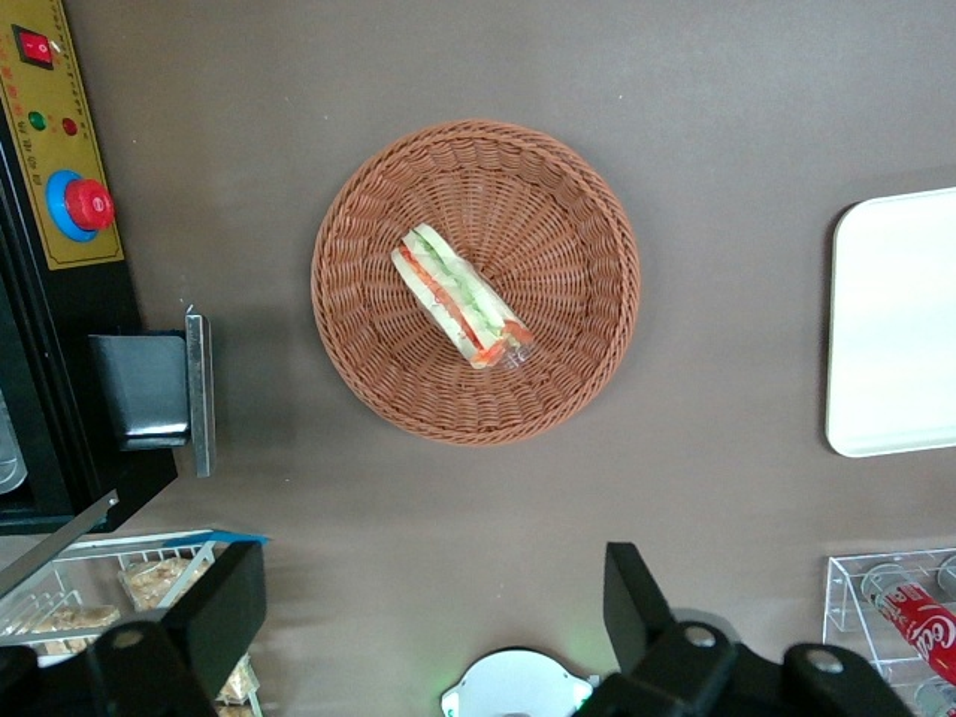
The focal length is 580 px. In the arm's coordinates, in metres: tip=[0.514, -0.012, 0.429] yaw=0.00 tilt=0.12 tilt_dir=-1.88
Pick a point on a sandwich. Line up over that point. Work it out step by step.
Sandwich: at (459, 298)
Going straight down, the gripper lands at: (478, 325)
Error right in the image ≈ -0.016 m
Error up in the image ≈ 0.019 m
Image right, in the arm's axes = (cos(yaw), sin(yaw)) = (cos(0.00), sin(0.00)) = (1.000, 0.000)
Image up, in the arm's axes = (-sin(yaw), cos(yaw)) = (0.000, 1.000)
Move = error right × image right + error up × image up = -0.016 × (1.000, 0.000) + 0.019 × (0.000, 1.000) = (-0.016, 0.019) m
New position = tip + move = (0.514, -0.012) + (-0.016, 0.019) = (0.498, 0.007) m
Distance to move = √((-0.016)² + 0.019²) = 0.025 m
Lined up before moving (within 0.02 m)? 0.025 ≥ 0.02, so no
